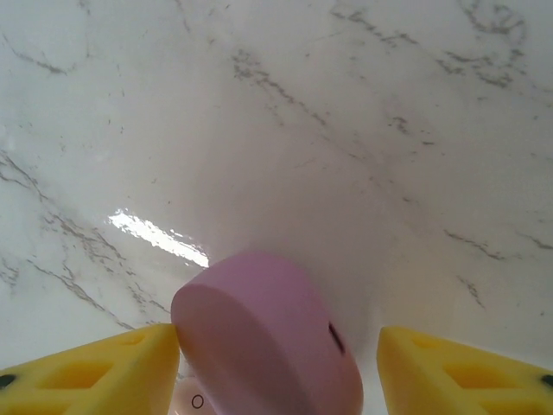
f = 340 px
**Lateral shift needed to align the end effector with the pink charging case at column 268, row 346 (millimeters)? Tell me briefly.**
About 2 mm to the left.

